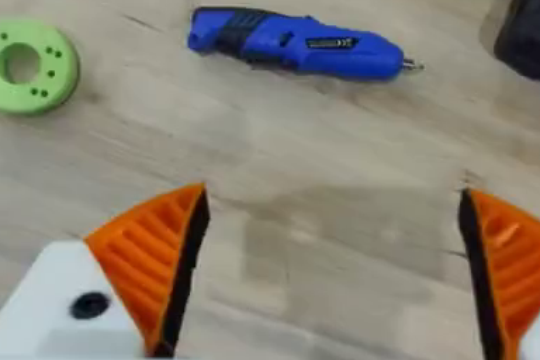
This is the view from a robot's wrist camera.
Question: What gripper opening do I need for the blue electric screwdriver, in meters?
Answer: 0.054

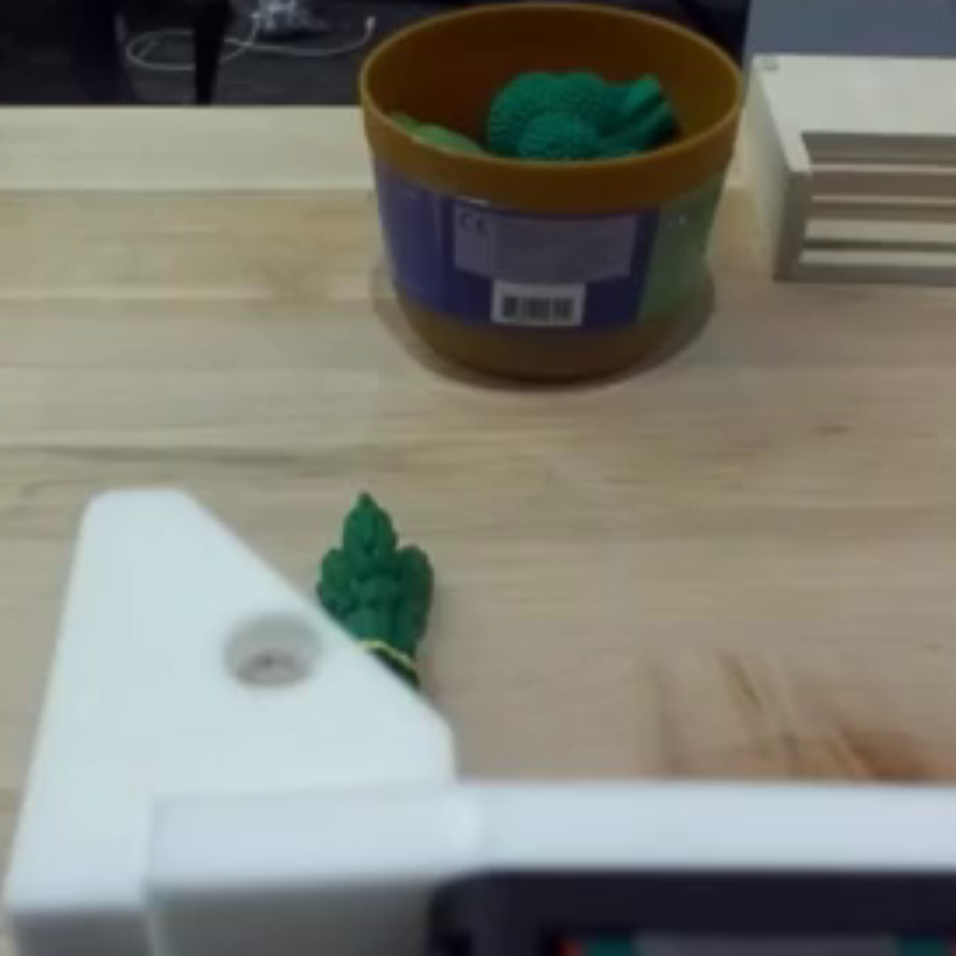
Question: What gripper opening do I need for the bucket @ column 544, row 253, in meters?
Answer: 0.118

